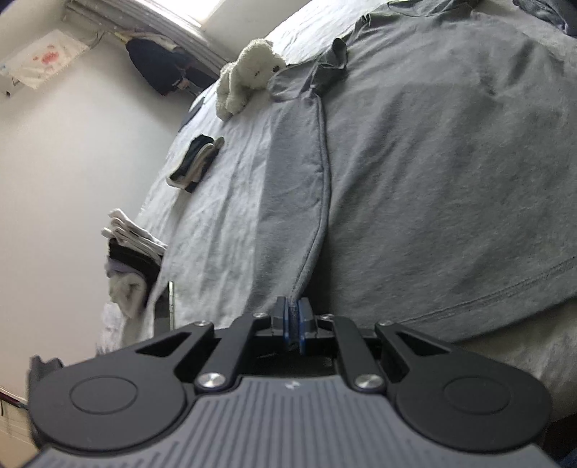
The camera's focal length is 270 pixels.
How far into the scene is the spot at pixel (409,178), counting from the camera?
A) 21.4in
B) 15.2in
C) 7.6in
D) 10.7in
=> C
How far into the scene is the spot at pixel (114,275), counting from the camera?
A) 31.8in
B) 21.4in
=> B
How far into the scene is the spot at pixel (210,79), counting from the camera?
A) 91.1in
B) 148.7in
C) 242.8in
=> A
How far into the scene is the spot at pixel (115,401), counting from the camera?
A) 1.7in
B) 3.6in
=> A
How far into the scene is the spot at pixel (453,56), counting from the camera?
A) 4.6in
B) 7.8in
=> B
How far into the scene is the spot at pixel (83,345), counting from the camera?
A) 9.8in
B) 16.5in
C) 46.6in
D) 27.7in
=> C
